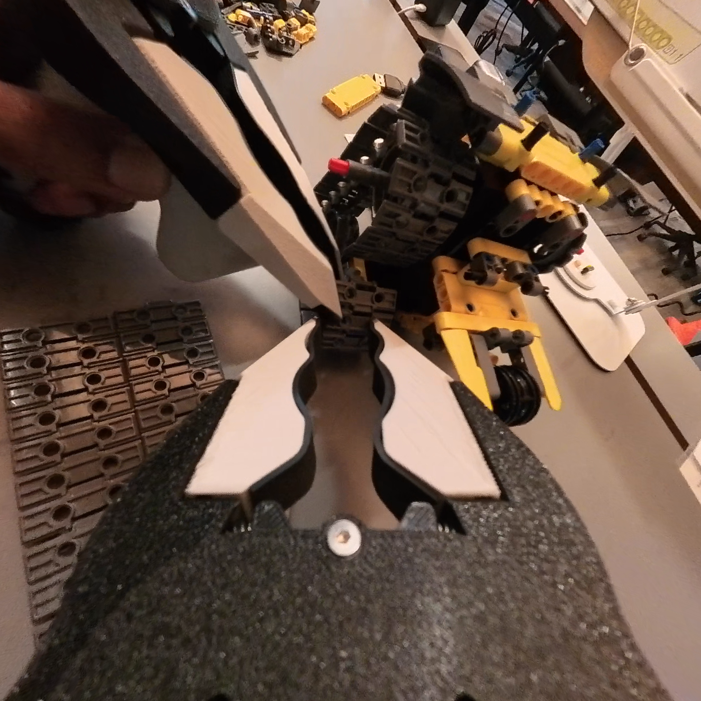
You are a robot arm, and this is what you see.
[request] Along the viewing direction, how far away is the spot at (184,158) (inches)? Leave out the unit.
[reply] 3.2
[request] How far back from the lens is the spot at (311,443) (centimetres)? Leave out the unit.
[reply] 7.5
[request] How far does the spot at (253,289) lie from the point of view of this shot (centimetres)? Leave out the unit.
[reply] 17.9
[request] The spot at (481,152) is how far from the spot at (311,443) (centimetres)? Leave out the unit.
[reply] 11.7
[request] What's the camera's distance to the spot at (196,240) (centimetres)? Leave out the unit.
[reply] 11.3
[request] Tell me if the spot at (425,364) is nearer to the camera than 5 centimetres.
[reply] No
